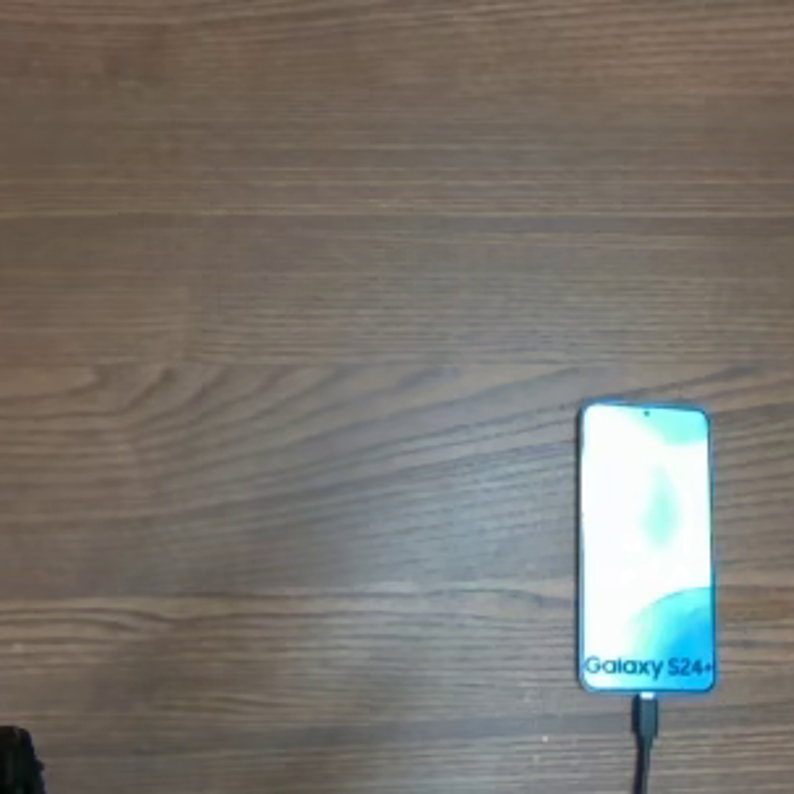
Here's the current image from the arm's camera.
Input: Along its longest axis, how long is the phone? In mm, please. Spell it out.
Output: One hundred fifty-six millimetres
Input: From this photo, how wide is the phone? In mm, please. Spell it out.
Output: Seventy-three millimetres
Input: camera to the phone distance pls
In mm, please. Spell it out.
Output: Four hundred sixty-four millimetres
